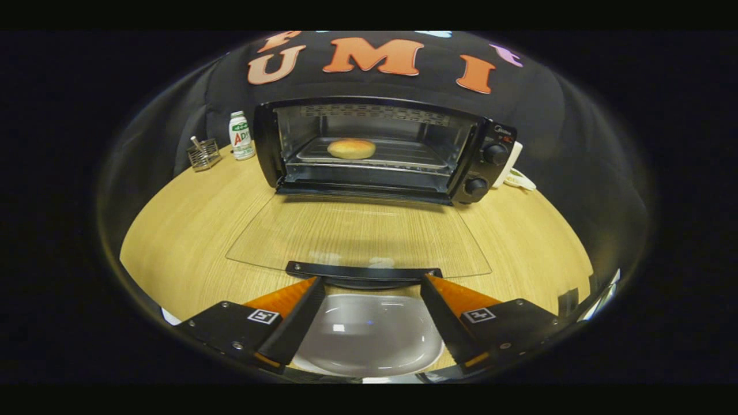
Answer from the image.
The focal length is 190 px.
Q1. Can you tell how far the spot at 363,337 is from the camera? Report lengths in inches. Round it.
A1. 5

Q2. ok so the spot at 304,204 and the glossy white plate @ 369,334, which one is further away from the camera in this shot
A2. spot at 304,204

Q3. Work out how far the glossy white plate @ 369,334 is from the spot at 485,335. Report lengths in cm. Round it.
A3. 12

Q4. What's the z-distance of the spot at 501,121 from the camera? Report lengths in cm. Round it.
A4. 59

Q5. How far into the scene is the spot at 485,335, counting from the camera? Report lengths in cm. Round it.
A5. 5

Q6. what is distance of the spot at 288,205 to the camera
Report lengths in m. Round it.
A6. 0.29

